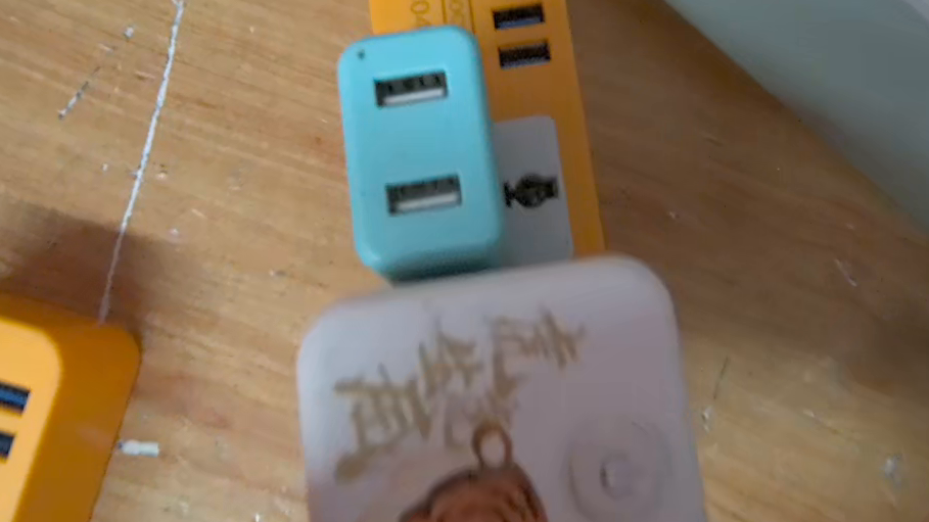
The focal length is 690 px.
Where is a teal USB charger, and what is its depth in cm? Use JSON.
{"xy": [426, 197], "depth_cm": 11.6}
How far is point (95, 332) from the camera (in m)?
0.175
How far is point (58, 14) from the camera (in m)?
0.202
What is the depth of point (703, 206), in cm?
19.8
